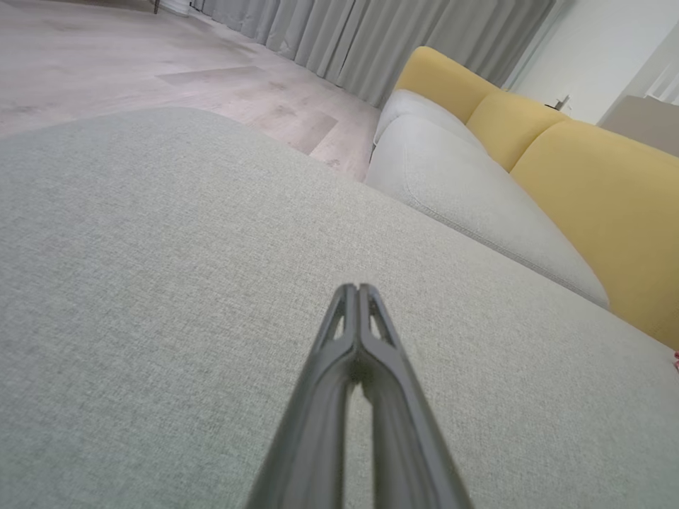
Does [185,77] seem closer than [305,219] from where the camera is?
No

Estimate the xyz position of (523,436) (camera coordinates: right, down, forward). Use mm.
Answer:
(121, 120, 214)

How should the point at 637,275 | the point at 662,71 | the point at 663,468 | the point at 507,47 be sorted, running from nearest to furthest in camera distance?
the point at 663,468
the point at 637,275
the point at 662,71
the point at 507,47

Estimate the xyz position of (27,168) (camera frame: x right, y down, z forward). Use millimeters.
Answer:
(-208, -57, 234)

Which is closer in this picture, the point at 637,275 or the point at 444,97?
the point at 637,275

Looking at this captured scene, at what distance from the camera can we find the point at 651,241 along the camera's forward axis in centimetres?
74.2

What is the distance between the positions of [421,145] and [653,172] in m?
0.613

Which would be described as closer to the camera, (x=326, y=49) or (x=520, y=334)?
(x=520, y=334)

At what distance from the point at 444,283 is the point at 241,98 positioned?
1781 millimetres

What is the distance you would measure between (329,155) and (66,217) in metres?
1.556

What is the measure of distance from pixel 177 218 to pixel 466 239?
36.0 cm

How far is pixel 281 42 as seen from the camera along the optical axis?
3374mm

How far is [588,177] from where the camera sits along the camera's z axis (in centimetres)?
106.4

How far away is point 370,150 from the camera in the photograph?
212.9 cm

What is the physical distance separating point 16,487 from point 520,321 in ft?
1.166

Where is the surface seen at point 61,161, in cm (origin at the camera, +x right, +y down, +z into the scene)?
(-19.9, -6.6, 25.2)

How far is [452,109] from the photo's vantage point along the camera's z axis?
2635 mm

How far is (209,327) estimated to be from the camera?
0.188 metres

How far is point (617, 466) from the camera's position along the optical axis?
22.6cm

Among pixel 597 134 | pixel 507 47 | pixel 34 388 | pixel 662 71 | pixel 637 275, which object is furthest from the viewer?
pixel 507 47

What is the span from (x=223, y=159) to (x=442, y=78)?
2684mm

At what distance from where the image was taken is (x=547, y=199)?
3.960 feet

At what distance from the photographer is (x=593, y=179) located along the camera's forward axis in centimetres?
103.5
